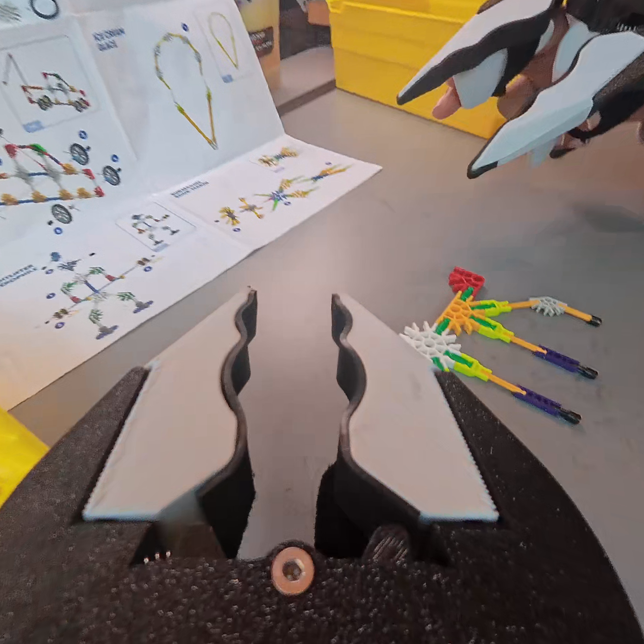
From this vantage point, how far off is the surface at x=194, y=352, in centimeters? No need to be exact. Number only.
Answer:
10
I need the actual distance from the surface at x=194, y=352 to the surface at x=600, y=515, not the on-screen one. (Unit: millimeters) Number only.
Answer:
196
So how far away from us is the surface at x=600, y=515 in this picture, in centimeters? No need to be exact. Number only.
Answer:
18
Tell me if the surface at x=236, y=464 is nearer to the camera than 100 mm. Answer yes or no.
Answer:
yes
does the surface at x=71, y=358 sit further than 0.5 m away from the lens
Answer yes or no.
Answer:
no
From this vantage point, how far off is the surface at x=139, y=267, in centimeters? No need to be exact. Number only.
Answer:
30
